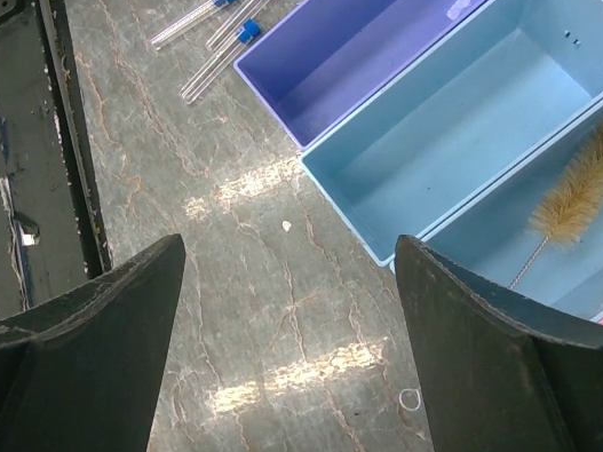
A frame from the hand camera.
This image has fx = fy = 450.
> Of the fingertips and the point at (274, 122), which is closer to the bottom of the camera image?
The fingertips.
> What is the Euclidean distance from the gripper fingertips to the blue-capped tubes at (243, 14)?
26.7 cm.
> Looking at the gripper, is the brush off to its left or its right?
Right.
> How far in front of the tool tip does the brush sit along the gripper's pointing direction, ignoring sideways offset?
7.0 cm.
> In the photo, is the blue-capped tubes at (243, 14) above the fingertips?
Yes.
